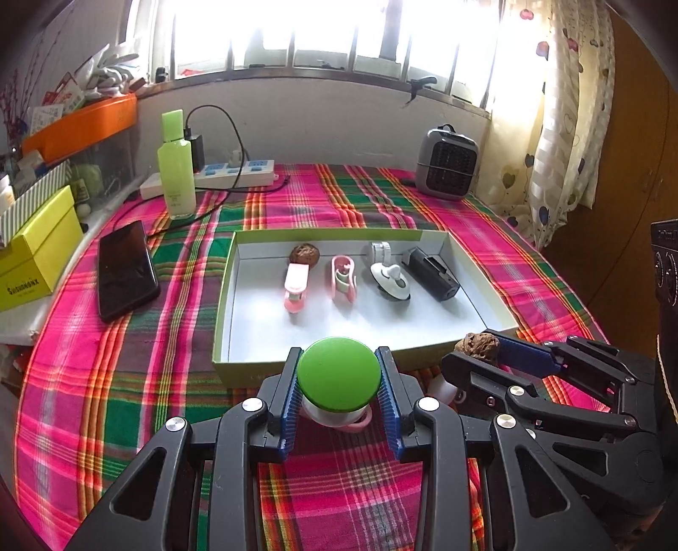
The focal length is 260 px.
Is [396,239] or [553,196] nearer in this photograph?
[396,239]

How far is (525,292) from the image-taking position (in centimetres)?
27.5

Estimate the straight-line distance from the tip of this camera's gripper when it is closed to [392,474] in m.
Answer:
0.090

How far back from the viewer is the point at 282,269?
0.831 feet

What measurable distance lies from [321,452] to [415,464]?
6.2 centimetres

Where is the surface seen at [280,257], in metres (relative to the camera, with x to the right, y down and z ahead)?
(-0.060, -0.032, 0.264)

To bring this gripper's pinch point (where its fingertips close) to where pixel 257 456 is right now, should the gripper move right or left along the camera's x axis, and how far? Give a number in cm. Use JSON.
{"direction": "left", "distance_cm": 2.5}

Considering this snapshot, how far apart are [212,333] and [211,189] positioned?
26.7 cm

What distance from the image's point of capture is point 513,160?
558 mm

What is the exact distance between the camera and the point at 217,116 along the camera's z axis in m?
0.448

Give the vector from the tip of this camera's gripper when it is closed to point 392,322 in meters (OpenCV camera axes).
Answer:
(0.047, -0.005, 0.092)

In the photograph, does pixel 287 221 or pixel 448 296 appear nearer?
pixel 448 296

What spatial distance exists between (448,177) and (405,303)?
1.048ft

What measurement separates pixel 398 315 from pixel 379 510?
0.161 m

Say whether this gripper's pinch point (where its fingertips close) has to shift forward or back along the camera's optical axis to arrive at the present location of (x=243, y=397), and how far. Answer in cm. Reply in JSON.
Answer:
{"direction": "forward", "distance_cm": 2.8}

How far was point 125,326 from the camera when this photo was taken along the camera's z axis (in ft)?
0.586

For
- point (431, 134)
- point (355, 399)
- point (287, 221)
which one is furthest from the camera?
point (431, 134)

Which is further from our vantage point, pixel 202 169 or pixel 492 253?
pixel 202 169

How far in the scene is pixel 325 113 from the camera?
50.7 centimetres

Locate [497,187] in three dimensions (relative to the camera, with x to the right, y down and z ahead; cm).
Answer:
(46.7, -29.6, 62.4)

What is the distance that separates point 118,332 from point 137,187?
1.387ft

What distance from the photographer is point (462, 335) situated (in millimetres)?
219

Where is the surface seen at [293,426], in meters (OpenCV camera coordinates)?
(-0.016, 0.047, 0.080)

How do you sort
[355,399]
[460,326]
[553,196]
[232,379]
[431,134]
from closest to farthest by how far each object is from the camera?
[355,399]
[232,379]
[460,326]
[431,134]
[553,196]

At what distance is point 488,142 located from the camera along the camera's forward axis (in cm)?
59.8

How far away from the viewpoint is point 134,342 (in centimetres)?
17.1

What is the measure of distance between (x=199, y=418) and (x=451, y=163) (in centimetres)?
50.9
